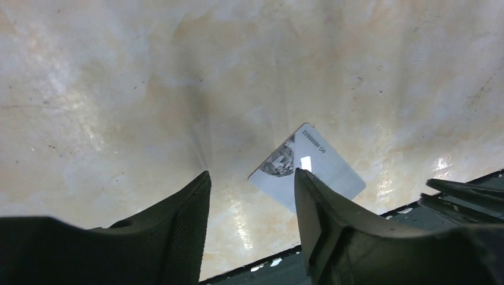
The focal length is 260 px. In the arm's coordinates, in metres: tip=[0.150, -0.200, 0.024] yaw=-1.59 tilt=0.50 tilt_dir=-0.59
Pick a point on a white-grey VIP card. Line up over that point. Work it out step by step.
White-grey VIP card: at (305, 152)
Where the gripper would land: (249, 162)
Error right in the picture ≈ 0.038 m
Error up in the picture ≈ 0.003 m
Picture right, in the arm's axes = (cos(yaw), sin(yaw)) = (cos(-1.59), sin(-1.59)) = (-0.019, -1.000)
Picture up, in the arm's axes = (-sin(yaw), cos(yaw)) = (1.000, -0.019)
Move = error right × picture right + error up × picture up = 0.038 × (-0.019, -1.000) + 0.003 × (1.000, -0.019) = (0.002, -0.038) m
Goal = tip + move = (0.150, -0.200) + (0.002, -0.038) = (0.152, -0.238) m
Distance to move = √(0.002² + (-0.038)²) = 0.038 m
Lined up before the move (within 0.02 m)? 0.038 ≥ 0.02, so no
